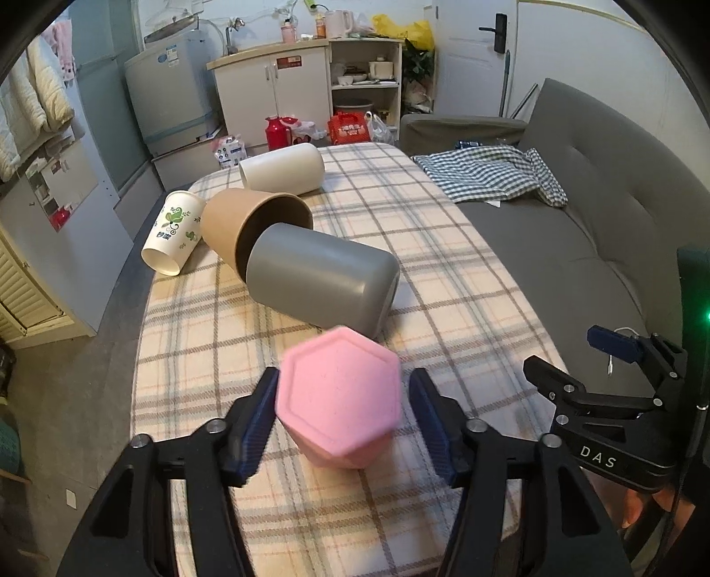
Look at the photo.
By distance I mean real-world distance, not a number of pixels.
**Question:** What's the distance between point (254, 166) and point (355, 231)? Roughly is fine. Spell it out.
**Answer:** fifteen centimetres

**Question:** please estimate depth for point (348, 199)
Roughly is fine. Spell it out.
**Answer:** thirty-four centimetres

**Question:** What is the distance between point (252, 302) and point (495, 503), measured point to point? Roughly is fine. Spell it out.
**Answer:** twenty-four centimetres

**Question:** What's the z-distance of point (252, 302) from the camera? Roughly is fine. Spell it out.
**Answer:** twenty-five centimetres

